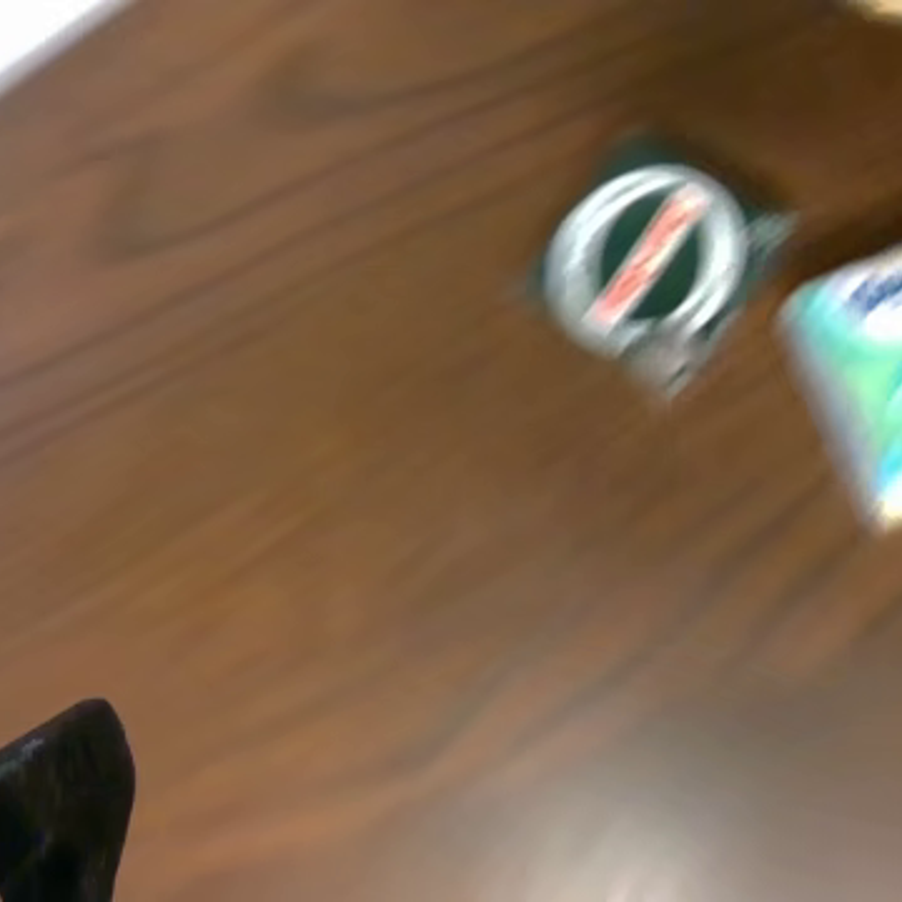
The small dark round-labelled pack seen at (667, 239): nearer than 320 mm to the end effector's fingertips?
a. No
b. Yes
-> b
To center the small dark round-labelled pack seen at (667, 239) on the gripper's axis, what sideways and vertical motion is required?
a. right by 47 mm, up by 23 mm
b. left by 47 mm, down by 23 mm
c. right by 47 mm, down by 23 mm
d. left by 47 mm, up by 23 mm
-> a
